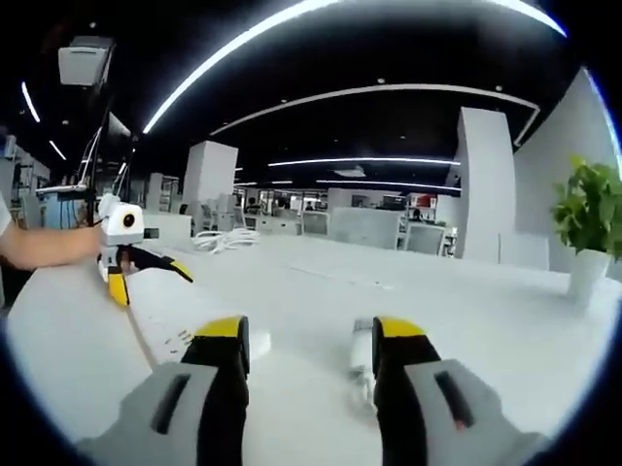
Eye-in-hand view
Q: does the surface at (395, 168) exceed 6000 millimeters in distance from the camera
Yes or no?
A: No.
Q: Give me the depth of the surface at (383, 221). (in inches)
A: 46 inches.
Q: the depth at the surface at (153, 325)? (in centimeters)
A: 12 centimeters.
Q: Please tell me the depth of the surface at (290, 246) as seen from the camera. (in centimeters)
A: 78 centimeters.
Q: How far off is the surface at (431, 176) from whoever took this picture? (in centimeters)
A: 407 centimeters.
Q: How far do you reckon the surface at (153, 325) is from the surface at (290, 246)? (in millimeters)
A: 659 millimeters.
